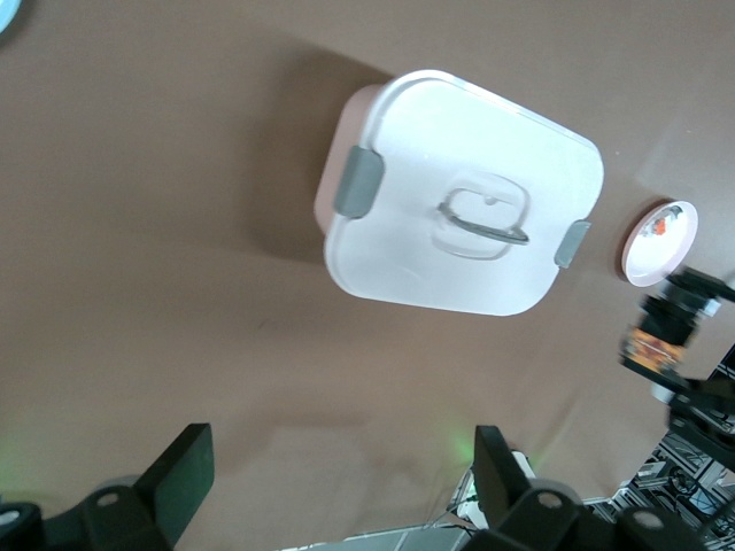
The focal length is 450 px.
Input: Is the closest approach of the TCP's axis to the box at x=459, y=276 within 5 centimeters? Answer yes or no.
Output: no
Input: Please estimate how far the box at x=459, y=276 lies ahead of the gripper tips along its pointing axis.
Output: 363 millimeters
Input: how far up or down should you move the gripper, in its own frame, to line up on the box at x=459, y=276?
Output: 36 millimeters up
